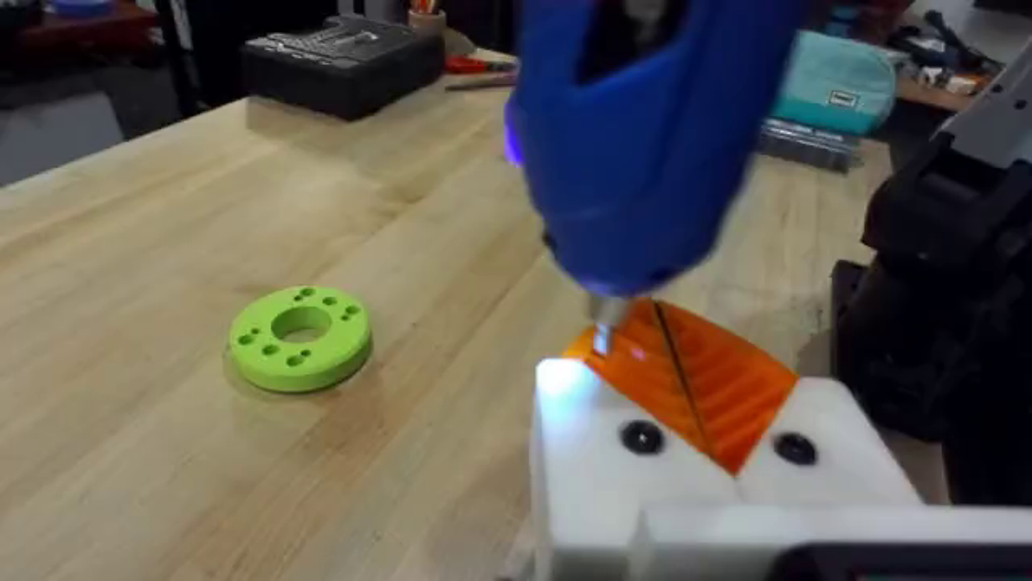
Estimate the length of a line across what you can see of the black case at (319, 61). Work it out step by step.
Real size ≈ 23.5 cm
Edge pixels: (244, 46), (429, 83)
Apparent size = √((429 - 244)² + (83 - 46)²) = 189 px
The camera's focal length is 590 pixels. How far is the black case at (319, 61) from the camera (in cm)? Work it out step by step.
Distance from the camera = focal length · real size / apparent size = 590 · 23.5 / 189 = 73.4 cm
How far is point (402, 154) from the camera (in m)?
0.65
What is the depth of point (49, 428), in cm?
33.1
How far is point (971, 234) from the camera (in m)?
0.32
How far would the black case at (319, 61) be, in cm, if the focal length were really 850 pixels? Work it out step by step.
Distance from the camera = focal length · real size / apparent size = 850 · 23.5 / 189 = 105.7 cm
